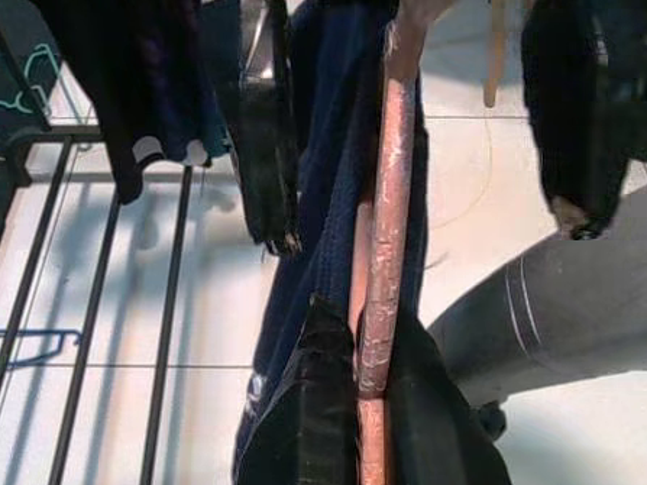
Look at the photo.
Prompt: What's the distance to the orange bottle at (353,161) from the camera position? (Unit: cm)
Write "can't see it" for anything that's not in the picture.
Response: can't see it

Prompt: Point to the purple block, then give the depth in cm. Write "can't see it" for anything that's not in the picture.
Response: can't see it

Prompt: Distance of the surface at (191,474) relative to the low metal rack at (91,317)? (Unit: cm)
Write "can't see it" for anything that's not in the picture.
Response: About 29.9 cm

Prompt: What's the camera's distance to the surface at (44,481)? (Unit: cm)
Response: About 75.6 cm

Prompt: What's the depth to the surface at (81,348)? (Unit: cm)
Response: About 87.4 cm

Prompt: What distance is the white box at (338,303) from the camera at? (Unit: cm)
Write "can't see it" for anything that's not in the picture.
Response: can't see it

